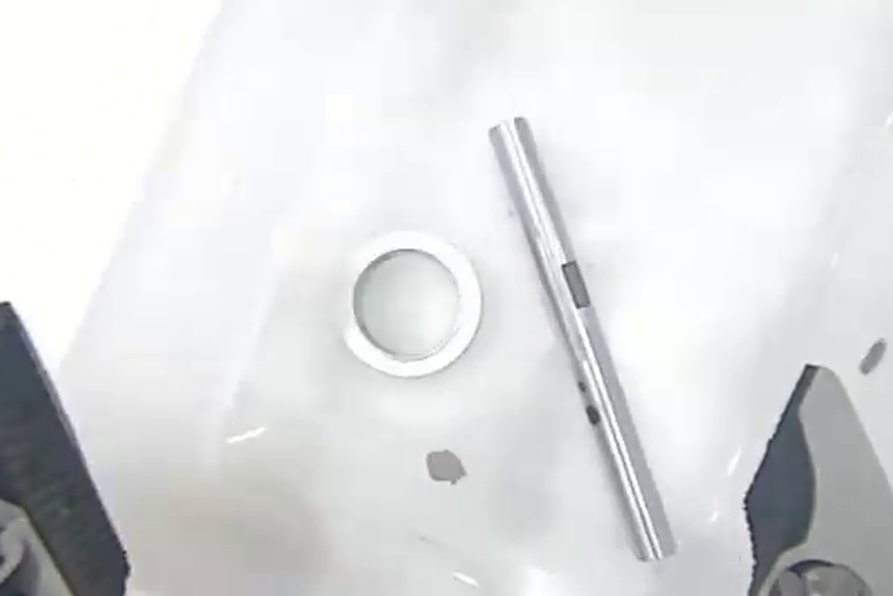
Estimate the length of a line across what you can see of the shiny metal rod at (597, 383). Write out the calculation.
Physical span ≈ 15.3 cm
Edge pixels: (507, 120), (658, 558)
Apparent span = √((658 − 507)² + (558 − 120)²) = 463 px
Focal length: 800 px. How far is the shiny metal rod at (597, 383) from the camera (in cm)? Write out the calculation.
Depth = focal length × physical span / apparent span = 800 × 15.3 / 463 = 26.4 cm
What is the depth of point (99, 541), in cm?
10.9
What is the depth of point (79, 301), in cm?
29.8
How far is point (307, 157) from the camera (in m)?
0.281
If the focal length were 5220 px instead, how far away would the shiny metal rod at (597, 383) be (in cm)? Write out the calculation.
Depth = focal length × physical span / apparent span = 5220 × 15.3 / 463 = 172.5 cm
